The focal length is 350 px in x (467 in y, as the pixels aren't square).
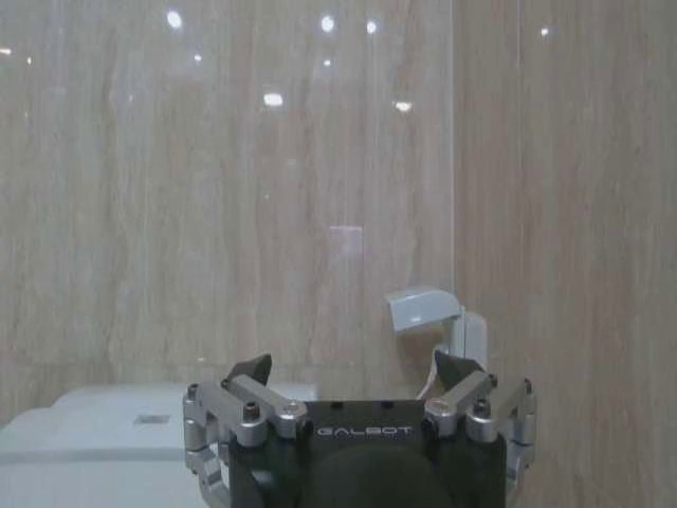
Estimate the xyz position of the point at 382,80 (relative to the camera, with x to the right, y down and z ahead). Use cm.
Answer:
(8.6, -29.0, 73.3)

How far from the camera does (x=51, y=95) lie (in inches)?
27.34

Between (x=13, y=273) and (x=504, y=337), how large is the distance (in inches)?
34.76

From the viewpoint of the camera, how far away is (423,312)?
1.832 ft

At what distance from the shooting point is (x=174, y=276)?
2.247 feet

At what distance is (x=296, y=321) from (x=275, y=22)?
0.476m

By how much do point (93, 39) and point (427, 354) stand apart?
0.845 m

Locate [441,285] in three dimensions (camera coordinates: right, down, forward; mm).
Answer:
(204, 36, 706)

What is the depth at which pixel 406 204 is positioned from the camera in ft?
2.360

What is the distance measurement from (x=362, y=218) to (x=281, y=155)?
19.4 centimetres

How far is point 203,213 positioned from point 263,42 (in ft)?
0.981

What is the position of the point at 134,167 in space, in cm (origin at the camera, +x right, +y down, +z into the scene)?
(-42.1, -14.4, 69.4)

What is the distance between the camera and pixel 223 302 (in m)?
0.687

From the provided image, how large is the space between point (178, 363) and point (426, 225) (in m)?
0.542

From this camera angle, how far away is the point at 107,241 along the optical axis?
2.236ft

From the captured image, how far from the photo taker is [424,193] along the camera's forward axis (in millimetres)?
723

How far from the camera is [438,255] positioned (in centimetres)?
71.4

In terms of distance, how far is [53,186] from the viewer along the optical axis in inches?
26.87
